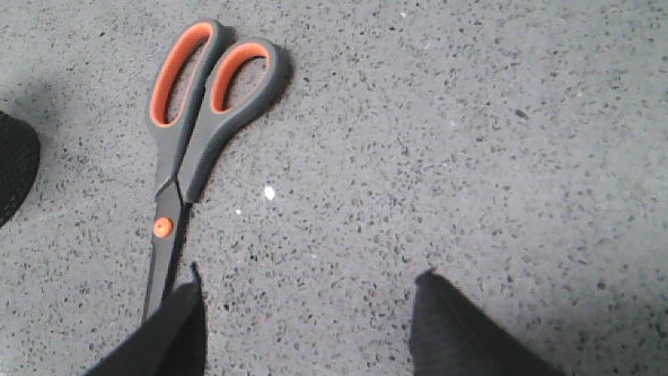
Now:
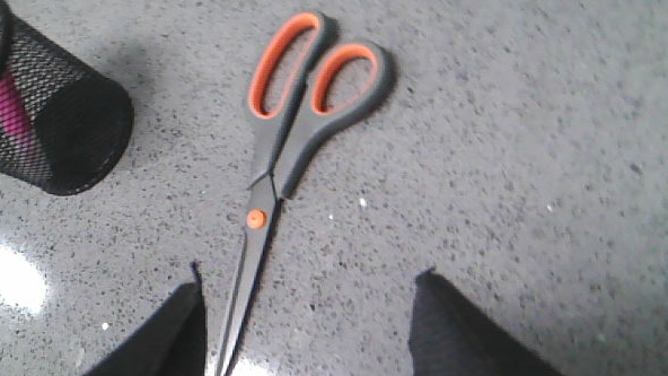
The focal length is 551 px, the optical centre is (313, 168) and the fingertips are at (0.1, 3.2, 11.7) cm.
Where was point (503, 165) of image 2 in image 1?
[398, 133]
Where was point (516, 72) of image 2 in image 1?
[401, 47]
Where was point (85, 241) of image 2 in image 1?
out of view
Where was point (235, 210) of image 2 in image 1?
[143, 224]
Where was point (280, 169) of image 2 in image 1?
[183, 173]
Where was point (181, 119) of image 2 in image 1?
[86, 145]
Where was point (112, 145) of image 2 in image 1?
[18, 181]
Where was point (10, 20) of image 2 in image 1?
out of view
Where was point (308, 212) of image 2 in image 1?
[217, 213]
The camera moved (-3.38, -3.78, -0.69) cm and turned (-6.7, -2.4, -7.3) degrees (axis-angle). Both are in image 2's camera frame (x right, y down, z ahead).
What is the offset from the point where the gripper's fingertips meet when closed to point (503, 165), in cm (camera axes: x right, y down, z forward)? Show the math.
Same point in image 1: (398, 133)
Lens distortion: small
With the camera's turn undone = (398, 133) rotated by (6.7, 2.4, 7.3) degrees = (431, 80)
Shift in y = 80 - 165 = -85 px
Pixels from centre = 80 - 168 = -88 px
Depth = (focal length × move down - pixels from centre × move ahead) / shift = (551 × (-3.78) - (-88) × (-0.69)) / (-85) = (-2082.78 - 60.72) / (-85) = -2143.5 / (-85) = 25.2 cm
Right of the camera = (x - centre x) × depth / focal length = (503 - 313) × 25.2 / 551 = 8.7 cm
Down from the camera = (y - centre y) × depth / focal length = (165 - 168) × 25.2 / 551 = -0.1 cm
From the fingertips = (right, down, depth) - fingertips = (8.7, -0.1, 25.2) - (0.1, 3.2, 11.7) = (8.6, -3.3, 13.5) cm
Is that point where the fingertips would close? no
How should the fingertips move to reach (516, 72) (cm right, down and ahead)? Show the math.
Same point in image 1: (401, 47)
Lens distortion: small
With the camera's turn undone = (401, 47) rotated by (6.7, 2.4, 7.3) degrees = (448, -9)
Shift in y = -9 - 72 = -81 px
Pixels from centre = -9 - 168 = -177 px
Depth = (focal length × move down - pixels from centre × move ahead) / shift = (551 × (-3.78) - (-177) × (-0.69)) / (-81) = (-2082.78 - 122.13) / (-81) = -2204.91 / (-81) = 27.2 cm
Right of the camera = (x - centre x) × depth / focal length = (516 - 313) × 27.2 / 551 = 10.0 cm
Down from the camera = (y - centre y) × depth / focal length = (72 - 168) × 27.2 / 551 = -4.7 cm
From the fingertips = (right, down, depth) - fingertips = (10.0, -4.7, 27.2) - (0.1, 3.2, 11.7) = (9.9, -7.9, 15.5) cm
Is that point where the fingertips would close? no
